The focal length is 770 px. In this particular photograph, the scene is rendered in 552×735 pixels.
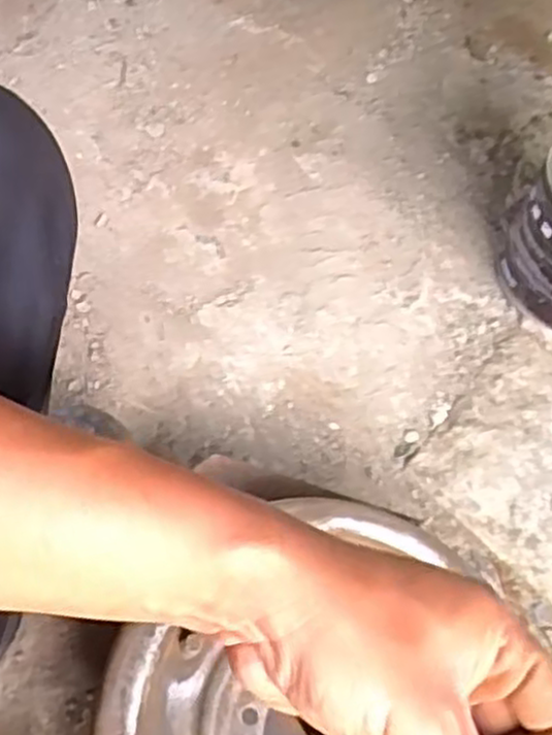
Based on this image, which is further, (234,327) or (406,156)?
(406,156)

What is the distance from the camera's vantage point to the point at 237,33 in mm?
848

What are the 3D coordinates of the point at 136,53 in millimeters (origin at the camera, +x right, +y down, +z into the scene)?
(-158, -358, 818)

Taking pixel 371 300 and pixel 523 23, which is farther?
pixel 523 23

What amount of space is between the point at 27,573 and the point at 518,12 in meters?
0.90

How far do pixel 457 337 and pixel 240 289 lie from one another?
211 mm

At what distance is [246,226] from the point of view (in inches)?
30.65

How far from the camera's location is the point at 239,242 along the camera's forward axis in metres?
0.77

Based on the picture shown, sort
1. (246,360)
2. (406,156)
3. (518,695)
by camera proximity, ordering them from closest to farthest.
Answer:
(518,695) < (246,360) < (406,156)

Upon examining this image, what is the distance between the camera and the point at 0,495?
23.5cm

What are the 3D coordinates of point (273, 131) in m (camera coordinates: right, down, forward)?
(-0.005, -0.258, 0.809)

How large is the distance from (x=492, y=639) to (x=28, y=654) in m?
0.43

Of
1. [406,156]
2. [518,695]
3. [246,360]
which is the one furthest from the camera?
[406,156]

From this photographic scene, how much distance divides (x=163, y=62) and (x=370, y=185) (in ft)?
0.89

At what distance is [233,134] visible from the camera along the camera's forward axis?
806mm

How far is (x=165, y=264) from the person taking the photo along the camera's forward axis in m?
0.75

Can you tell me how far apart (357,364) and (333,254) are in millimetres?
121

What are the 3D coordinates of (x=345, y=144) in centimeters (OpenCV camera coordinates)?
(7.1, -24.1, 81.0)

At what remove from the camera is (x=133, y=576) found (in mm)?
250

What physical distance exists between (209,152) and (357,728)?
651 mm

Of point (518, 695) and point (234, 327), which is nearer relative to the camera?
point (518, 695)

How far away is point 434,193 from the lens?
0.81 meters

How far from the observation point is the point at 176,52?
2.722 ft
